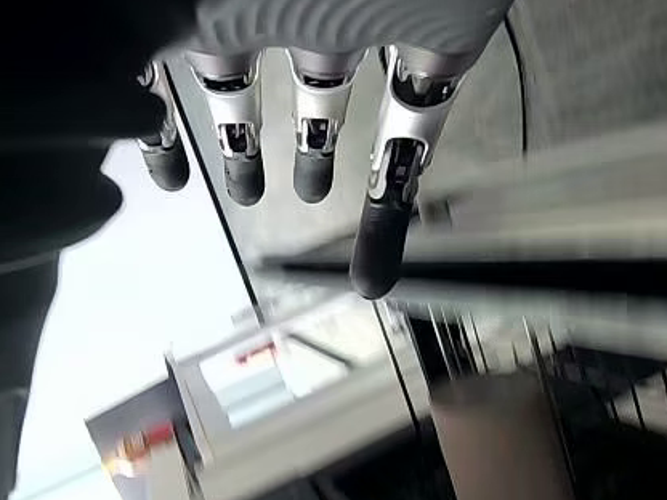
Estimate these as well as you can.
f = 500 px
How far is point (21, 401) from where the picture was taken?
6 cm
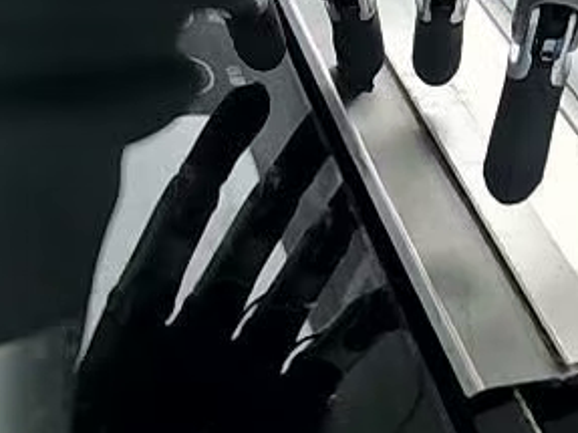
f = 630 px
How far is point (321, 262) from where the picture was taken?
17 cm
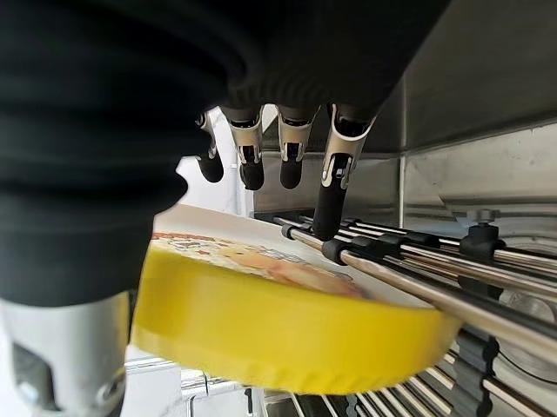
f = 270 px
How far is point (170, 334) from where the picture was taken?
11 cm
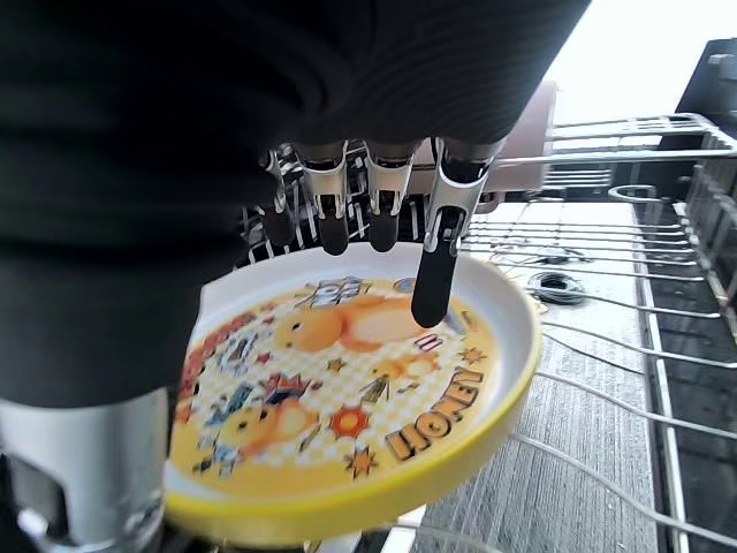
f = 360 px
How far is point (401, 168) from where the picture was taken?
13 cm
